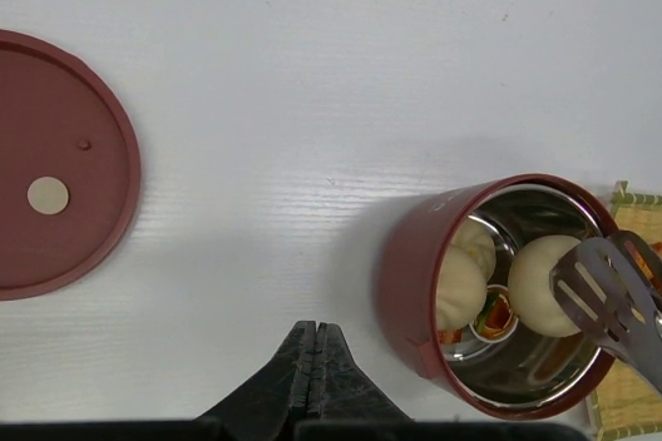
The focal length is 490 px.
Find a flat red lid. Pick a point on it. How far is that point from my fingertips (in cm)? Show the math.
Where the fingertips would meet: pixel (317, 331), depth ~ 14.9 cm
Flat red lid: pixel (8, 158), depth ~ 26.8 cm
Forward = object depth - fingertip depth = 26.8 - 14.9 = 11.9 cm
Right of the fingertips ~ -17.5 cm
Down from the fingertips ~ -8.2 cm
Distance = sqrt(forward**2 + right**2 + down**2) = sqrt(11.9**2 + (-17.5)**2 + (-8.2)**2) = 22.7 cm
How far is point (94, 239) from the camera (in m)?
0.279
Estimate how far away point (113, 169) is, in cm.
28.2
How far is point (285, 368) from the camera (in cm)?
10.3
